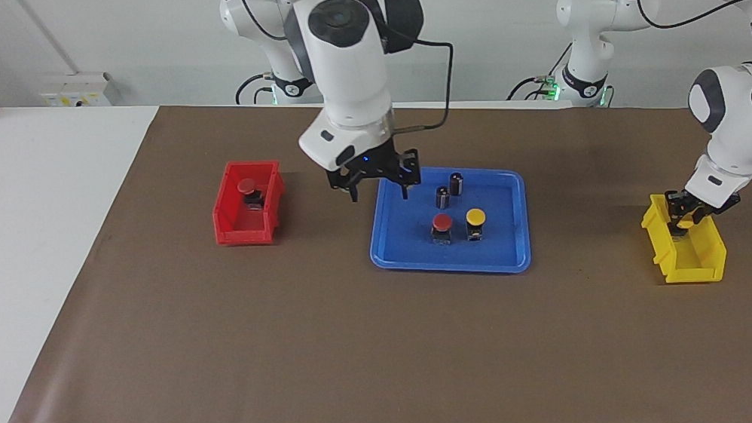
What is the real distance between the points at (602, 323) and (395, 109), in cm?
60.6
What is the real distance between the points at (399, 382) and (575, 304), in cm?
37.7
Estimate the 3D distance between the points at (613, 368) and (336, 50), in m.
0.736
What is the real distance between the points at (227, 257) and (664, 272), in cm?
91.1
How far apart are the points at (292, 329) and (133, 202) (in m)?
0.502
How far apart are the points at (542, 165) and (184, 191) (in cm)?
84.8
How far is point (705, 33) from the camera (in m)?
1.830
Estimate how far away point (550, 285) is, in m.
0.952
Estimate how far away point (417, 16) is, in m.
0.610
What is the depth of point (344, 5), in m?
0.510
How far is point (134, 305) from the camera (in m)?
0.908
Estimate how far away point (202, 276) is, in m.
0.949
